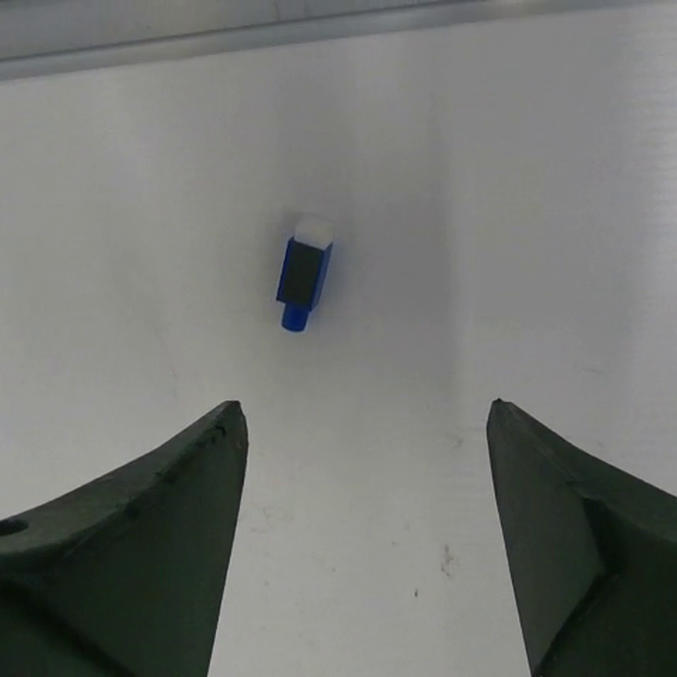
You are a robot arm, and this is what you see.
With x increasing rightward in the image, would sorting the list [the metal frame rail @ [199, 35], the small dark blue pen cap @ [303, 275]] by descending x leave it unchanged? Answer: no
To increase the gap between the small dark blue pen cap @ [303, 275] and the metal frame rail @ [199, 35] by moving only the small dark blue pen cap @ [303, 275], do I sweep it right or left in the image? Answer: right
